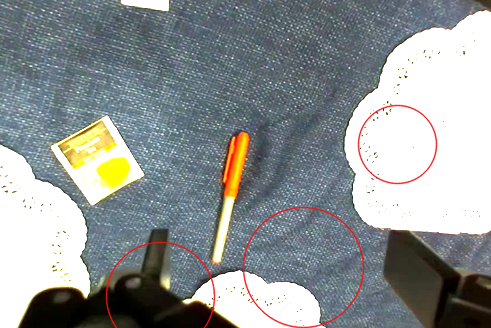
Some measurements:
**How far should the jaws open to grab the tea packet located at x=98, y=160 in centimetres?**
roughly 5.7 cm

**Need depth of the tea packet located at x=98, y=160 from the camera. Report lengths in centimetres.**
roughly 36.0 cm

